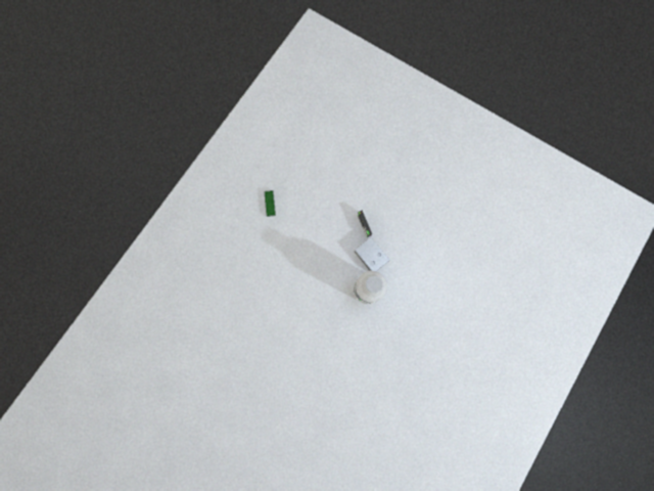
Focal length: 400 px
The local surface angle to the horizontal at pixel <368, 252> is 0 degrees.
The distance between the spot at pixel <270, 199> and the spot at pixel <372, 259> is 25.6 cm.
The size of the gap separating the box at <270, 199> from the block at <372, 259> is 18.7 cm.
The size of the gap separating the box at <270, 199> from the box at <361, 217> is 17.7 cm.
